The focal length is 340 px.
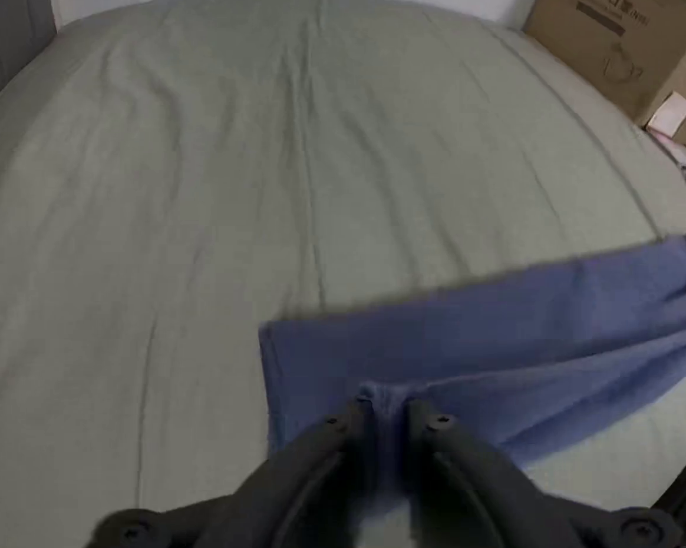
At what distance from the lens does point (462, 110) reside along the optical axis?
1.246 ft

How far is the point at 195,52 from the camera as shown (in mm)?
389

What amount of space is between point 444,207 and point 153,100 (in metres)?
0.339

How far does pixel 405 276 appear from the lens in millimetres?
229

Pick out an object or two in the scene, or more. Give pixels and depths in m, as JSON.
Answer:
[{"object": "blue shirt", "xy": [524, 344], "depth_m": 0.210}]

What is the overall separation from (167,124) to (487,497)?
36.9cm

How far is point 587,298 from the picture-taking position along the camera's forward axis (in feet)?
0.788

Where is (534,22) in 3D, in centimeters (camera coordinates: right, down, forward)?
(66.3, -92.3, 84.5)

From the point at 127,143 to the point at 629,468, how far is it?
0.524 meters

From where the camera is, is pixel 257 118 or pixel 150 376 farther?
pixel 257 118

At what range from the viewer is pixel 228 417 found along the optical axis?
0.168 metres

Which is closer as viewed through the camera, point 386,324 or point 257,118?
point 386,324

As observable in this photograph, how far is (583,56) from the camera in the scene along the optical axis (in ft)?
2.335

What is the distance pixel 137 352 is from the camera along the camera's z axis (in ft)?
0.582

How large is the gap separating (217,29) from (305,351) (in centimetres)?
55.9

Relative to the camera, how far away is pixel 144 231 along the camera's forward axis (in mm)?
222

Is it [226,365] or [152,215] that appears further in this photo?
[152,215]

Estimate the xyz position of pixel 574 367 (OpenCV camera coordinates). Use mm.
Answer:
(167, 71, 199)
